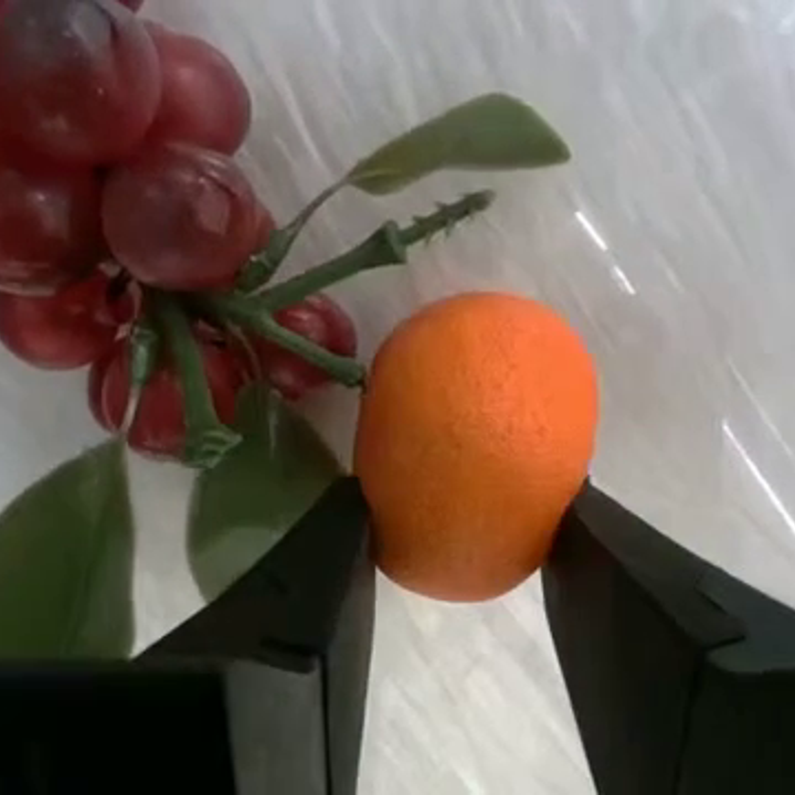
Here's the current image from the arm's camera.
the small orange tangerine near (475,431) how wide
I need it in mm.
approx. 31mm
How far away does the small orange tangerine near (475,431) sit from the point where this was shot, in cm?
approx. 8.9cm
